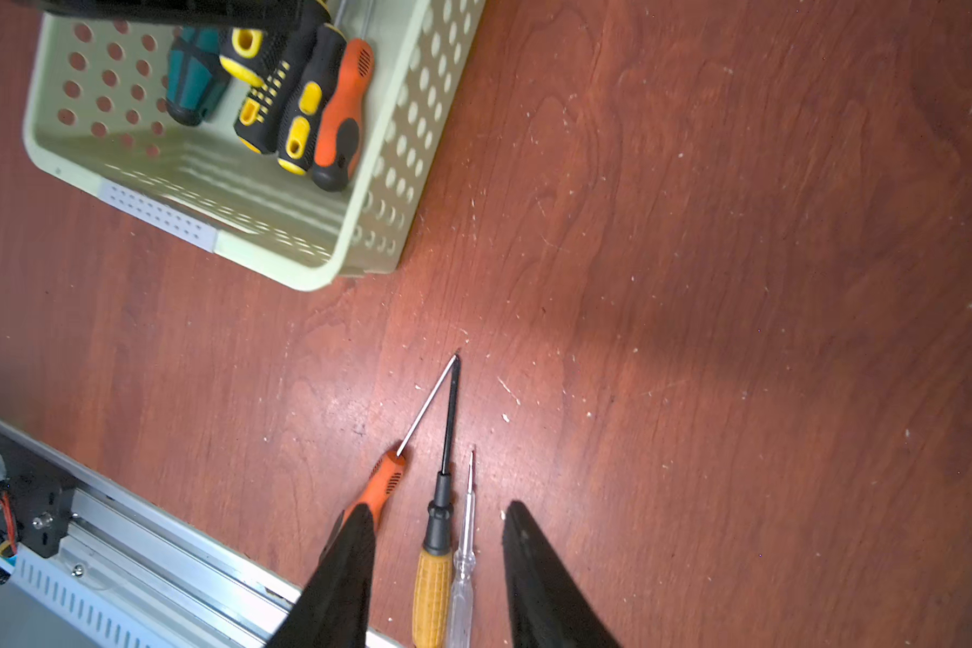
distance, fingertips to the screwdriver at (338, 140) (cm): 20
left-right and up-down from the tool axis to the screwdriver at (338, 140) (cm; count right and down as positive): [-6, -8]
